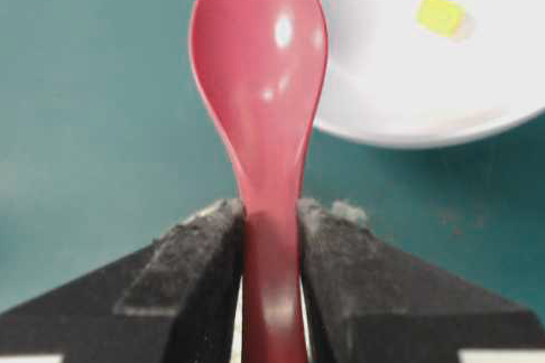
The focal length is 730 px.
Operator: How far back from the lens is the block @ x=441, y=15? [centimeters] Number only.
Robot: 27.9
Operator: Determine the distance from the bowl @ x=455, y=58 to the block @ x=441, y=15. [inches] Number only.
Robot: 0.7
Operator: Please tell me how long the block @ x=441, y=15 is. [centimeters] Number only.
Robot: 1.9
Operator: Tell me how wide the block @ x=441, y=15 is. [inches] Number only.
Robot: 0.5
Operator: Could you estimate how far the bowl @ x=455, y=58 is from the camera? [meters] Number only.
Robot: 0.286
